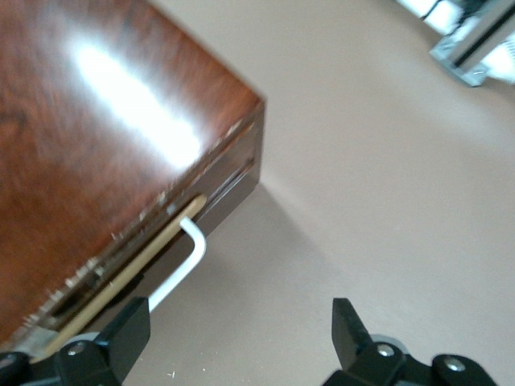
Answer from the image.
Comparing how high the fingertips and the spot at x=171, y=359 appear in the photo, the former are higher.
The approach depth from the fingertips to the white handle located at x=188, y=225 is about 7 centimetres.
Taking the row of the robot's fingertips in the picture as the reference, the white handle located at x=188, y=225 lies above it.
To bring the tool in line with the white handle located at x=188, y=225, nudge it left.
